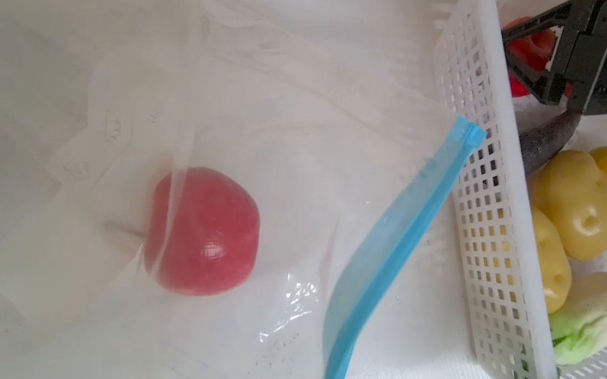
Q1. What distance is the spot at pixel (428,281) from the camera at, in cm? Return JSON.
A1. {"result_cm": 29.9}

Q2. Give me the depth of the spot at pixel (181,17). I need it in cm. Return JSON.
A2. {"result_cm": 28.1}

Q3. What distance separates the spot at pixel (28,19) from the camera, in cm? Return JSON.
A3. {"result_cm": 25.3}

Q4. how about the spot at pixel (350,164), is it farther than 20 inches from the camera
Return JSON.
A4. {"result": false}

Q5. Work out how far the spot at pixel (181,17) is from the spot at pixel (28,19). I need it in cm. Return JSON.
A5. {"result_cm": 9.4}

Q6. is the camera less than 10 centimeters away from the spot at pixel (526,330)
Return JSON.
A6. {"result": false}

